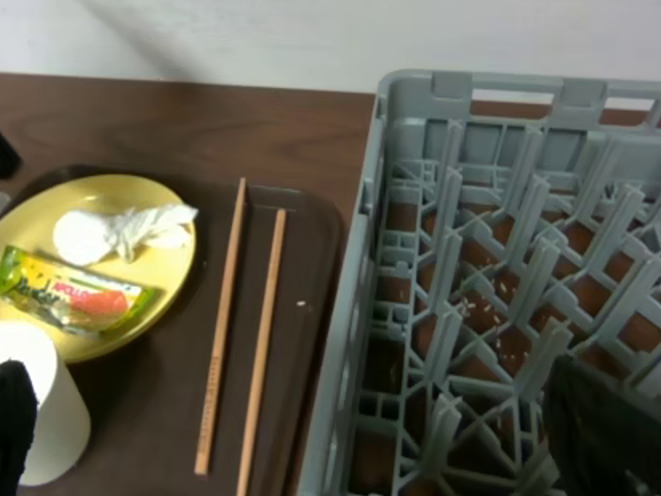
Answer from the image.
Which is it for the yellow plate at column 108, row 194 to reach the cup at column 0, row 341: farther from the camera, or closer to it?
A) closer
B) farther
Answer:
A) closer
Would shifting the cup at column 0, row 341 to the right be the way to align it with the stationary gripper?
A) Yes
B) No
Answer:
A) Yes
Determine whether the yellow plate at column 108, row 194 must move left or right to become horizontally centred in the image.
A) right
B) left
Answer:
A) right
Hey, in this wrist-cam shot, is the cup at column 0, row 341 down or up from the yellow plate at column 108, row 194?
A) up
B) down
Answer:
B) down
